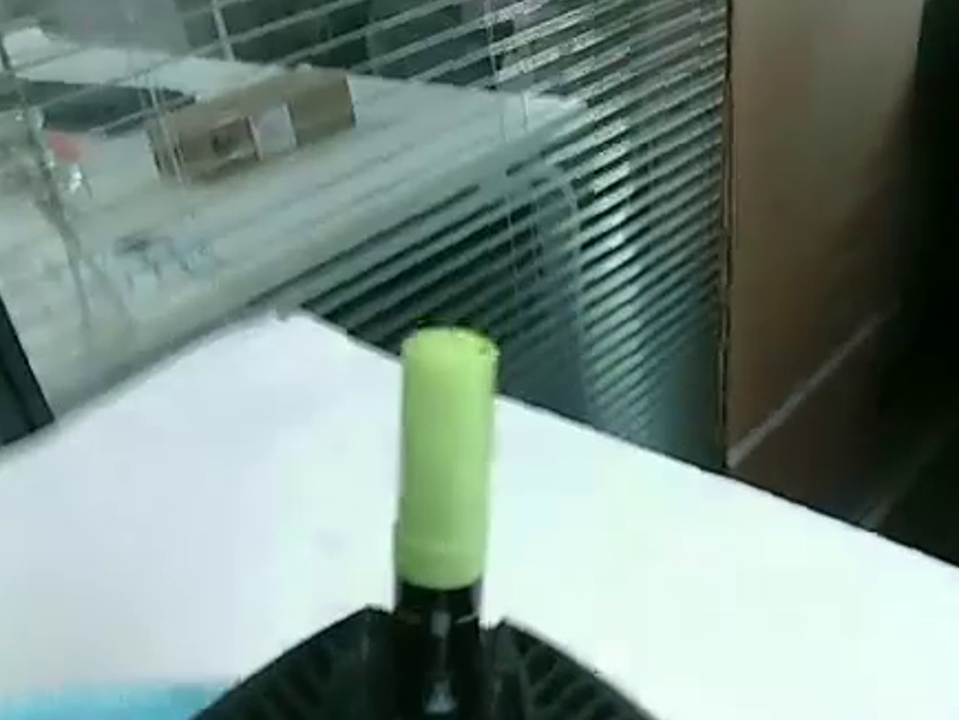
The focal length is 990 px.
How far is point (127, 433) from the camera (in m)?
0.55
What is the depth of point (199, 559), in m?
0.45
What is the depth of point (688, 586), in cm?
41.0
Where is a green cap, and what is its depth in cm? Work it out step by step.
Location: (449, 363)
Edge pixels: (441, 588), (450, 330)
Apparent size = sqrt((450 - 441)^2 + (588 - 330)^2) = 258 px
Actual size: about 3.3 cm
Distance = focal length * actual size / apparent size = 990 * 3.3 / 258 = 12.7 cm
